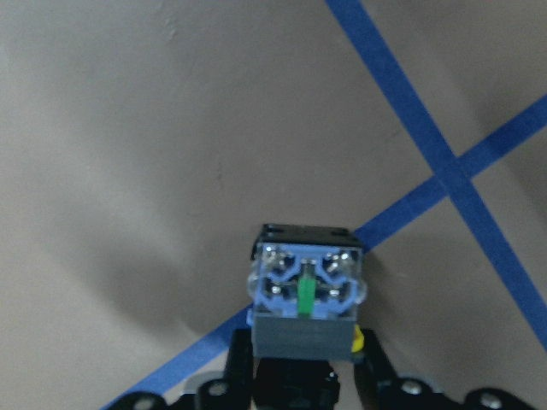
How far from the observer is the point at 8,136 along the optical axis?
0.140 m

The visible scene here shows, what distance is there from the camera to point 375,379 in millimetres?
121

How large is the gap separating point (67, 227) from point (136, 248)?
0.086 feet

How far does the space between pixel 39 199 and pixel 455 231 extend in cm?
15.7

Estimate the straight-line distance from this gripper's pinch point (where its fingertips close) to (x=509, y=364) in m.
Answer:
0.086

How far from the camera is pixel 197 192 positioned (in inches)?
5.78

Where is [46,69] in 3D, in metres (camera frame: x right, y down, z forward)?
(-0.080, -0.047, 0.137)

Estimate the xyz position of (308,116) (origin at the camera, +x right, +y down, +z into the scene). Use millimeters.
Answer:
(12, -32, 144)

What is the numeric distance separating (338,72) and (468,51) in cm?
4.8

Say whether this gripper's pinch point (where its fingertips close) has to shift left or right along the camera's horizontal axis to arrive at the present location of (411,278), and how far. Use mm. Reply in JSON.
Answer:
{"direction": "right", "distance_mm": 41}

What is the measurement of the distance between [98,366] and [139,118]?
0.326ft

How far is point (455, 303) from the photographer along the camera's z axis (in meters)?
0.159

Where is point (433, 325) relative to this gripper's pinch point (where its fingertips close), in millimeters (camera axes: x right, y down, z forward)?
(52, -9, 0)

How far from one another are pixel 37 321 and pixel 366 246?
131mm

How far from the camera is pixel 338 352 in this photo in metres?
0.131

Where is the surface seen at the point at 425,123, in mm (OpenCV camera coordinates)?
(54, -30, 145)

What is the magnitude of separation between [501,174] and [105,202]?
0.489 feet

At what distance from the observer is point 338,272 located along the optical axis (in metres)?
0.131

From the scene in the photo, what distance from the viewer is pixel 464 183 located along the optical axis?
0.150m

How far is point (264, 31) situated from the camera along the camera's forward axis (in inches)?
5.43

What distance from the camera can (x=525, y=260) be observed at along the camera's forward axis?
157 millimetres
